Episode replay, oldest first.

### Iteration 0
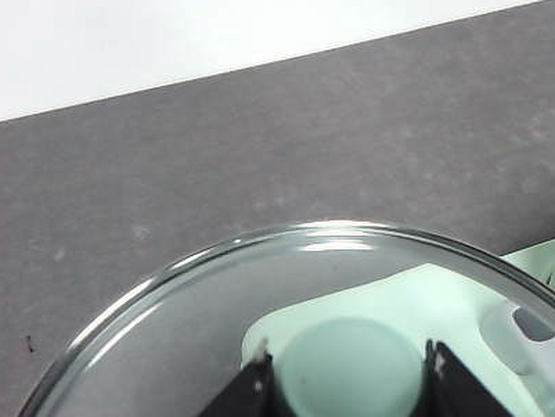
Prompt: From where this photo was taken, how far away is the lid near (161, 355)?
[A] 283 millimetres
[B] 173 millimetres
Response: B

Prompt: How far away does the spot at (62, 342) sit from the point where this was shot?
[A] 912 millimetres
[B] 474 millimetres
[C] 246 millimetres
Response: B

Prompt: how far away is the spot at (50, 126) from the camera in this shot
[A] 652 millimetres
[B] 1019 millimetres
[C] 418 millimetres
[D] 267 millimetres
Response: A

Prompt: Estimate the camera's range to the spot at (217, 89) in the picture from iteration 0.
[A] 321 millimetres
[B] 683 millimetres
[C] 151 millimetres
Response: B


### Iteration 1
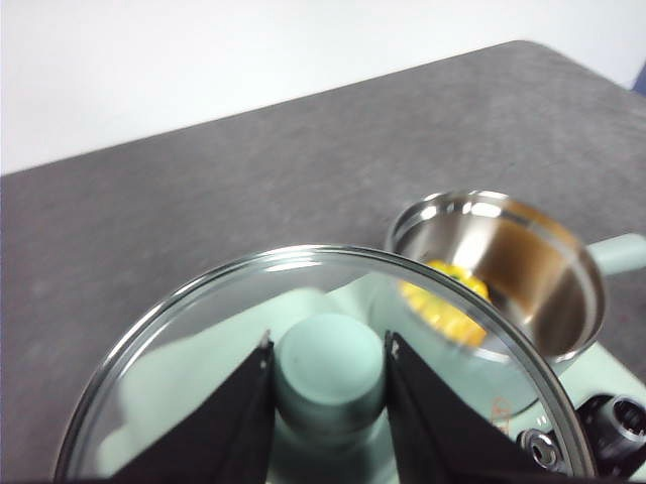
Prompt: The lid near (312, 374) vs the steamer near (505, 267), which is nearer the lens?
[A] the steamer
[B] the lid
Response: B

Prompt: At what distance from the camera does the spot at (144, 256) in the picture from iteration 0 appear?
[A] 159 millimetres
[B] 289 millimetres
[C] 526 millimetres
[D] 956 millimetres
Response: C

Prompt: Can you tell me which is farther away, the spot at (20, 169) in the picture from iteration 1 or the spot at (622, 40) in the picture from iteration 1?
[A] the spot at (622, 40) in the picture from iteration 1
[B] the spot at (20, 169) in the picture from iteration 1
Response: A

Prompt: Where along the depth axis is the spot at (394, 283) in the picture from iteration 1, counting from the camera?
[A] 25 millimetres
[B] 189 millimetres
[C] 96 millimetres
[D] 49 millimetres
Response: B

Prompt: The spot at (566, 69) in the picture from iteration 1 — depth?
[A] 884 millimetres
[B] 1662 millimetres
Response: A

